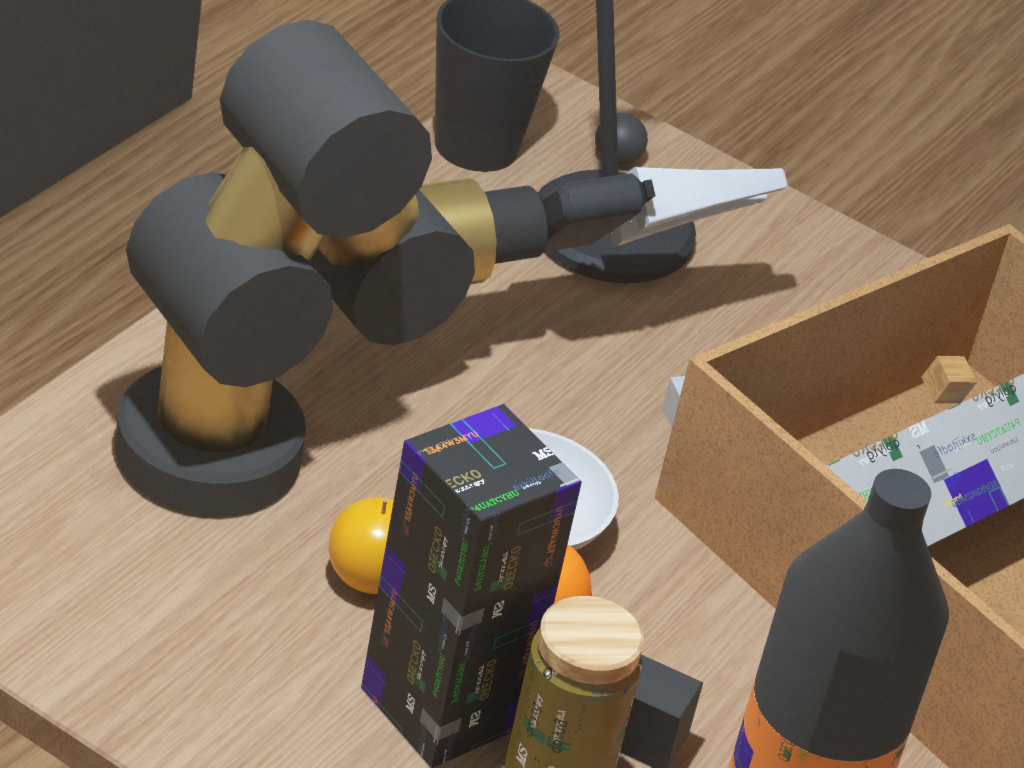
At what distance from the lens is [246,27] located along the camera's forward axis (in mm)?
3737

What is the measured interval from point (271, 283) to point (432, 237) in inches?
6.15

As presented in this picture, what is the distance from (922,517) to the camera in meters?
1.487

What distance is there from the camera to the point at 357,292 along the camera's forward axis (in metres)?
1.860

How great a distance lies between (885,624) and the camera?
4.919 feet

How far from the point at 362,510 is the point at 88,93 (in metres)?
1.697

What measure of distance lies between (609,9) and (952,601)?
0.509 meters

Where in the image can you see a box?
(466, 580)

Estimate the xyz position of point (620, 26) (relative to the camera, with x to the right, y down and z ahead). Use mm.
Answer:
(143, -473, 3875)

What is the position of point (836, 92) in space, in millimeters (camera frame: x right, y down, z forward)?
(425, -381, 3834)

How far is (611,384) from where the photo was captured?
200.7cm

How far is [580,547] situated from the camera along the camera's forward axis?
6.046ft

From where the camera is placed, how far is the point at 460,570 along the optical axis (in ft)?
5.309

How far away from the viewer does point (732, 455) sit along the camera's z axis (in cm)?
184.6

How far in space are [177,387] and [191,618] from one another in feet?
0.483

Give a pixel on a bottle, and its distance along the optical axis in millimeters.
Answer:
[850, 641], 1502 millimeters

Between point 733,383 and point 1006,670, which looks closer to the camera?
point 1006,670

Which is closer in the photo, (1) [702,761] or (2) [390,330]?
(1) [702,761]
